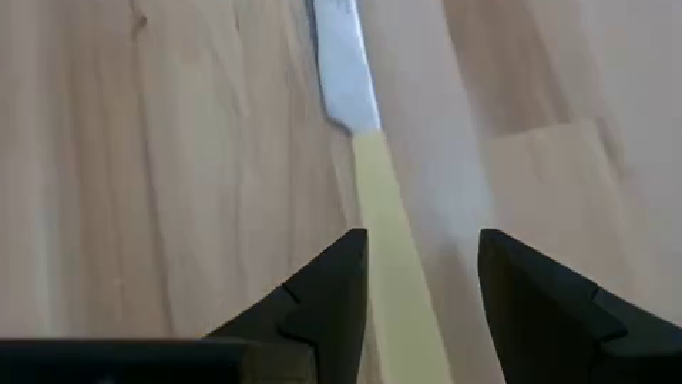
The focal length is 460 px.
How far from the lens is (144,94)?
14.9cm

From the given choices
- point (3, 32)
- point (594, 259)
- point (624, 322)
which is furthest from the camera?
point (3, 32)

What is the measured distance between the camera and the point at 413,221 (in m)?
0.135

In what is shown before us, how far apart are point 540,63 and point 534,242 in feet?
0.183

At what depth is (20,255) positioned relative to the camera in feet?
0.477

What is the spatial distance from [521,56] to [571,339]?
0.336 feet

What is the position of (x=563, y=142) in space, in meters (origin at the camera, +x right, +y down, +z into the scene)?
(0.067, -0.015, 0.133)

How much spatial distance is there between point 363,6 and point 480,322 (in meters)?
0.103

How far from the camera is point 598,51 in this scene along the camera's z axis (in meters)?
0.136

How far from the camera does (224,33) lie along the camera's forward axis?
0.150 m

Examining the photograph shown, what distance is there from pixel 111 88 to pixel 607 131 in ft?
0.507

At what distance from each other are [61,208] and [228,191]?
1.98 inches

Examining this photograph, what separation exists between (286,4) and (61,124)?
79mm

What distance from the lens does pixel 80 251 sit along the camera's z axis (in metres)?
0.144

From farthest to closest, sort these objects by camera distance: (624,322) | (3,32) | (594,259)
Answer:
(3,32) → (594,259) → (624,322)

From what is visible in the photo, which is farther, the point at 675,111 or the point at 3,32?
the point at 3,32

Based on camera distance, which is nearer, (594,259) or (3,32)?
(594,259)

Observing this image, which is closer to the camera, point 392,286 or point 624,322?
point 624,322

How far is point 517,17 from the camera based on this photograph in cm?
14.1

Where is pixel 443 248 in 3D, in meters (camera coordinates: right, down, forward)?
(0.030, 0.016, 0.133)

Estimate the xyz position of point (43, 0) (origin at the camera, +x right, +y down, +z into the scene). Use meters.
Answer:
(-0.097, -0.063, 0.158)

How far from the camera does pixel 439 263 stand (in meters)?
0.132

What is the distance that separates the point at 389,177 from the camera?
0.137 meters
